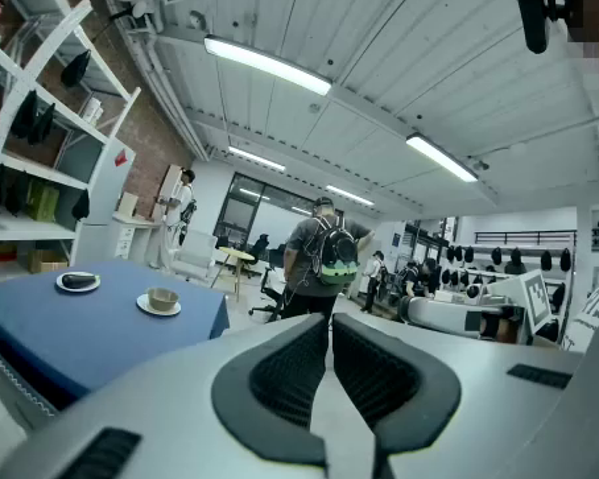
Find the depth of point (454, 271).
Point (454, 271) sits about 2.75 metres away.
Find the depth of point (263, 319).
Point (263, 319) sits about 2.72 metres away.
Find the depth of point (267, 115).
Point (267, 115) sits about 2.78 metres away.
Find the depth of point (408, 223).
Point (408, 223) sits about 4.38 metres away.
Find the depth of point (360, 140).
Point (360, 140) sits about 2.64 metres away.
